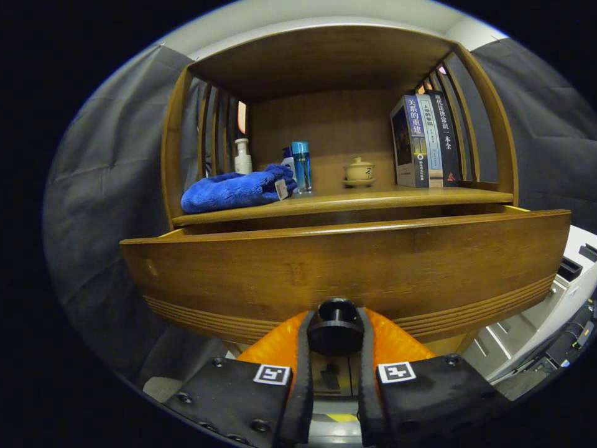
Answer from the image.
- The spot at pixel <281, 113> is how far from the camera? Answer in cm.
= 59.2
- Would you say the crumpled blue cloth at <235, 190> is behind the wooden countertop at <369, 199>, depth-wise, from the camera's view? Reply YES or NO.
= YES
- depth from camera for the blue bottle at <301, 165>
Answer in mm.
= 498
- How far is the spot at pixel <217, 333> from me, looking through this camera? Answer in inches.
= 6.8
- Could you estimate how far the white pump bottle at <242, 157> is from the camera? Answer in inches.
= 20.5
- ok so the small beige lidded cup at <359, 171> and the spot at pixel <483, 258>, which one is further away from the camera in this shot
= small beige lidded cup at <359, 171>
